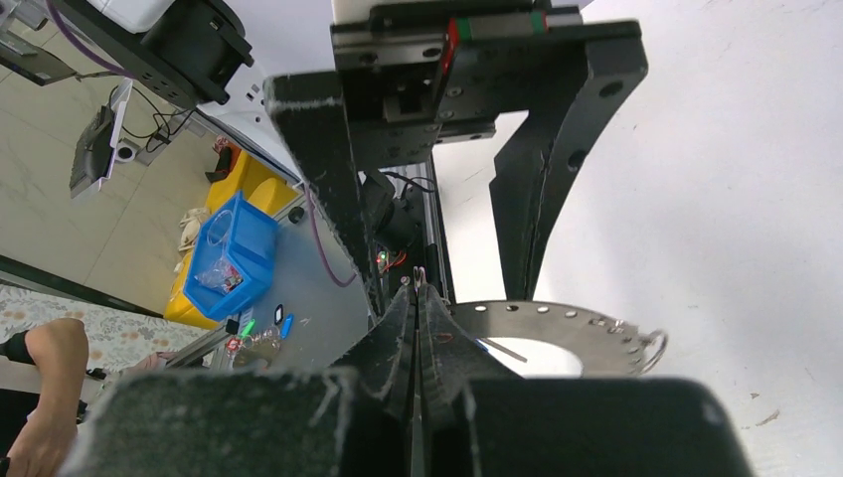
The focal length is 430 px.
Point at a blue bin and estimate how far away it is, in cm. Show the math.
Pixel: (241, 229)
Opposite edges: (191, 301), (272, 219)
Span in pixels = sqrt((272 - 191)^2 + (301 - 219)^2) = 115 px
True span ≈ 24.3 cm
Distance from the camera = focal length * true span / span in pixels = 430 * 24.3 / 115 = 90.9 cm
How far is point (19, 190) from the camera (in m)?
2.220
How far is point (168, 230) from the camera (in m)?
2.822
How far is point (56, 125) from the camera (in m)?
2.477
